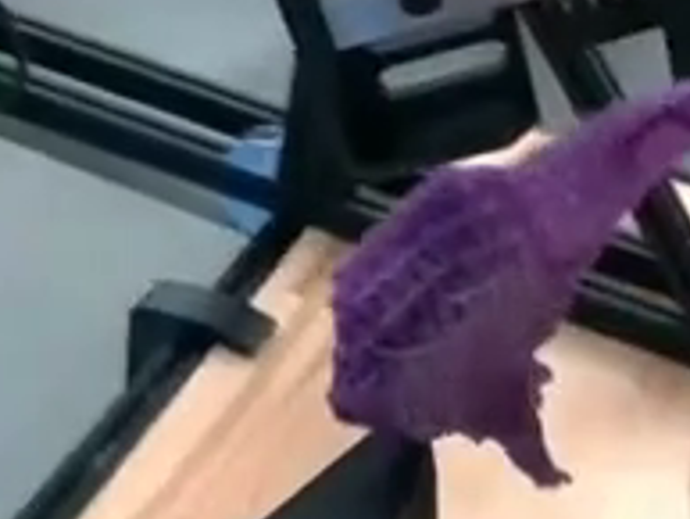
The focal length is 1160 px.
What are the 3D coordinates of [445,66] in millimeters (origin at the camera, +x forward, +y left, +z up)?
(173, -15, 29)

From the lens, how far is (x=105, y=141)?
640 millimetres

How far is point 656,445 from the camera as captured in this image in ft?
1.72

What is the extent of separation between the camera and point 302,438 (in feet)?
1.61

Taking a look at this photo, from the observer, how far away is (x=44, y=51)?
0.68m

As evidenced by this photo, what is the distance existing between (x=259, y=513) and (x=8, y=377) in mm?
1084

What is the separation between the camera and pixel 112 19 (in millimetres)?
2225

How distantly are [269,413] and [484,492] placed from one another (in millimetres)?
97

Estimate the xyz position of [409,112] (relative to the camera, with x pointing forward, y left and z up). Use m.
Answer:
(0.177, -0.010, 0.022)

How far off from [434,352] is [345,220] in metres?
0.51

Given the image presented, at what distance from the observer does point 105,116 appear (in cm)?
63.7

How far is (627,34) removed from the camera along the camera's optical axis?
0.551 feet

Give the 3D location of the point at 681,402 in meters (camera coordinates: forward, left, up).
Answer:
(0.554, -0.167, -0.071)

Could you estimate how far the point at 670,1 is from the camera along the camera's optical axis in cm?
15.4

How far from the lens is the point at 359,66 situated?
175mm

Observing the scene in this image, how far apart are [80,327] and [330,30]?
1.44 meters

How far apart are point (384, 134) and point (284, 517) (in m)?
0.10
